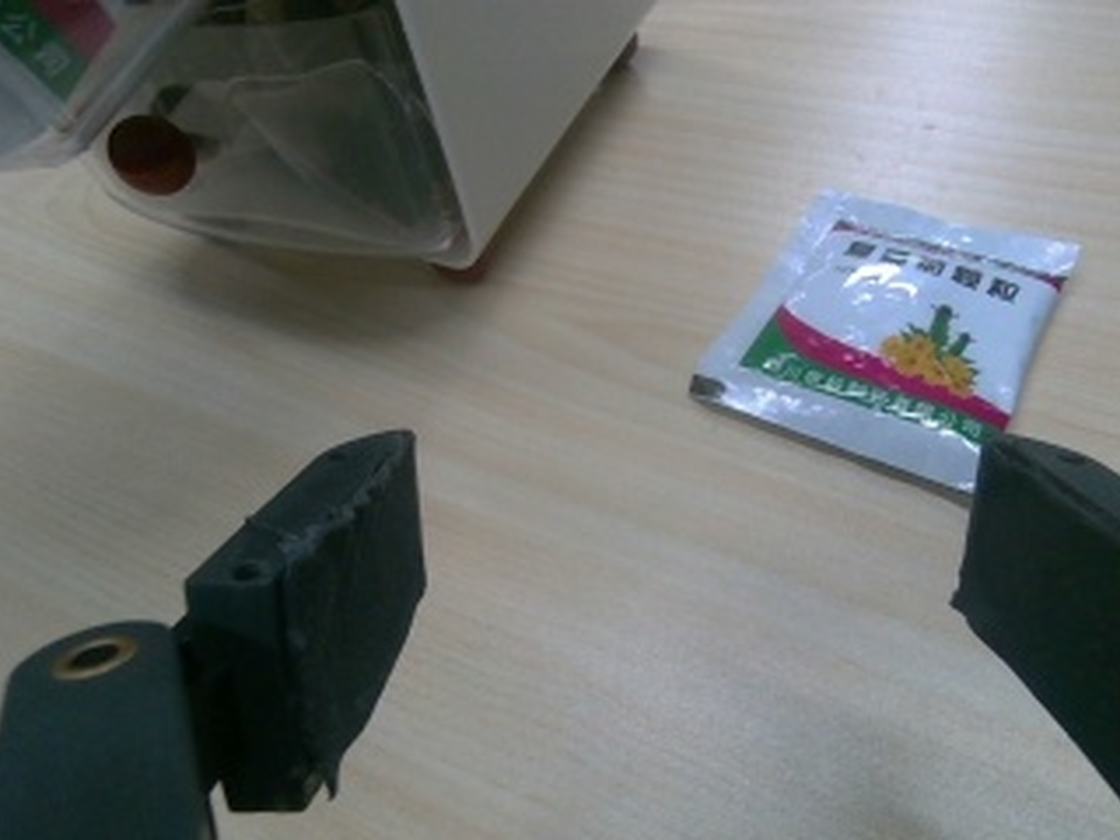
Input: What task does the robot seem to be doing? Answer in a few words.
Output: Probably picking up a small packet
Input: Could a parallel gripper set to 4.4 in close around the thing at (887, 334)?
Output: yes
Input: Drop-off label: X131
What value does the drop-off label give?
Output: The drop-off label gives X131.
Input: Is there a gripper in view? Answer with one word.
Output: Yes
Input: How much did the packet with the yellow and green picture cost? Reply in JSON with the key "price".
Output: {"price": "can't tell from the photo"}
